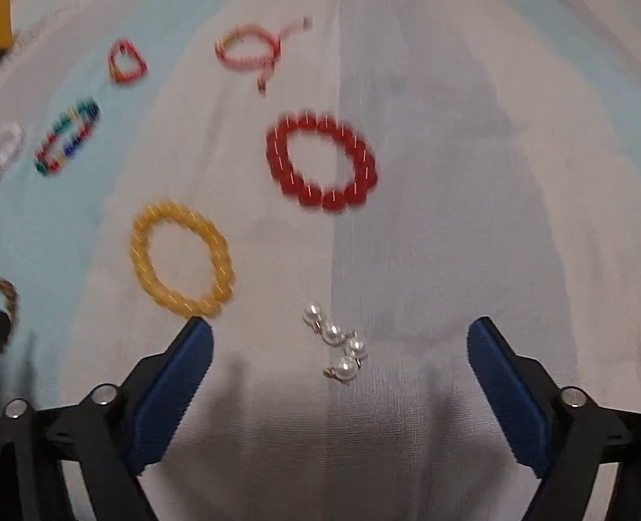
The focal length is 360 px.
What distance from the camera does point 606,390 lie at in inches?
5.99

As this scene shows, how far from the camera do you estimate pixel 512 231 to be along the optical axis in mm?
198

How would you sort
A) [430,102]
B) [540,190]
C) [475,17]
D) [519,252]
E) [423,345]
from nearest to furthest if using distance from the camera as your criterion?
[423,345] → [519,252] → [540,190] → [430,102] → [475,17]

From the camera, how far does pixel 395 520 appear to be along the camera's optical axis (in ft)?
0.433

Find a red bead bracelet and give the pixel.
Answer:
(321, 161)

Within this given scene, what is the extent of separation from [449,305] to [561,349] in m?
0.076

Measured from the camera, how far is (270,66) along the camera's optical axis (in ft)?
0.848

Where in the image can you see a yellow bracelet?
[182, 259]

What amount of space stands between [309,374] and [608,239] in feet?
0.742

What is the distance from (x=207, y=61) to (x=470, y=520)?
0.370 metres

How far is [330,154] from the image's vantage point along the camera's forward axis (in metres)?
0.219

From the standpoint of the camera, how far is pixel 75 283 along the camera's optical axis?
17.6 centimetres

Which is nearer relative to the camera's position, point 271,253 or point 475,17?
point 271,253

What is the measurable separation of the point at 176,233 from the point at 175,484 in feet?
0.446

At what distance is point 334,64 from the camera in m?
0.262

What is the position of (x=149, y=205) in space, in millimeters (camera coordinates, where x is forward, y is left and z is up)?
(199, 106, 32)

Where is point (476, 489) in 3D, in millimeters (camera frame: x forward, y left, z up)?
(137, -74, -116)

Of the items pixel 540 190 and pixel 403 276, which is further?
pixel 540 190

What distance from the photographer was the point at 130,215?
0.642 ft
